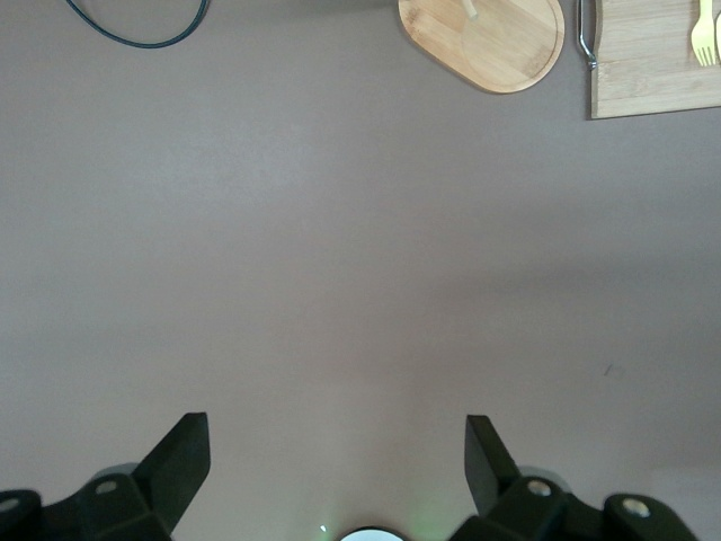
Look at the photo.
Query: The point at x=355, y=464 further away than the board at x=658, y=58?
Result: yes
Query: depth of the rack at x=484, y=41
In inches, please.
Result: Somewhere near 21.6 inches.
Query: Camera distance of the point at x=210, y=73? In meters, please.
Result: Approximately 0.580 meters.
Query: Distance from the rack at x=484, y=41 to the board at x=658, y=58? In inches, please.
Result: About 8.5 inches.
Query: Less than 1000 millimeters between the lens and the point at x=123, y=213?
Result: yes
